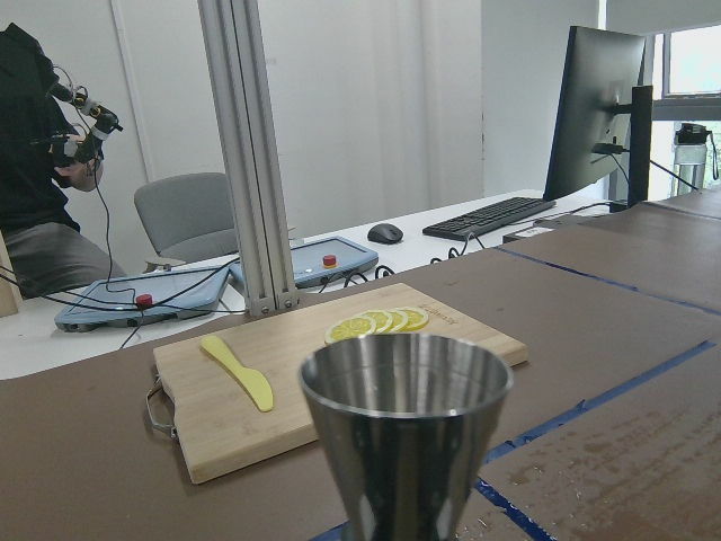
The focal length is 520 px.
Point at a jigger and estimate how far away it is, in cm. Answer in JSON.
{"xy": [368, 389], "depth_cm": 14.3}
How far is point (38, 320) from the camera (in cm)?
105.1
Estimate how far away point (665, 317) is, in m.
0.592
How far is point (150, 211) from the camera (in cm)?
195.6
